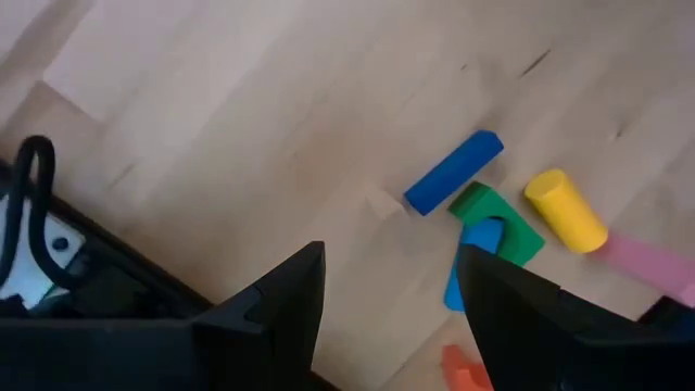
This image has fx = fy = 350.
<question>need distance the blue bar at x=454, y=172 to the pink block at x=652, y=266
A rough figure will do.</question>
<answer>15 centimeters</answer>
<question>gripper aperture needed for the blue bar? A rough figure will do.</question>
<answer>2 centimeters</answer>
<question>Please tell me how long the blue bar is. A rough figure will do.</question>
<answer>7 centimeters</answer>
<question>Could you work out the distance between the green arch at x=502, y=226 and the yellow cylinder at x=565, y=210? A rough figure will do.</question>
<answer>4 centimeters</answer>
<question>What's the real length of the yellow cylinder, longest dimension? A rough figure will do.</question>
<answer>7 centimeters</answer>
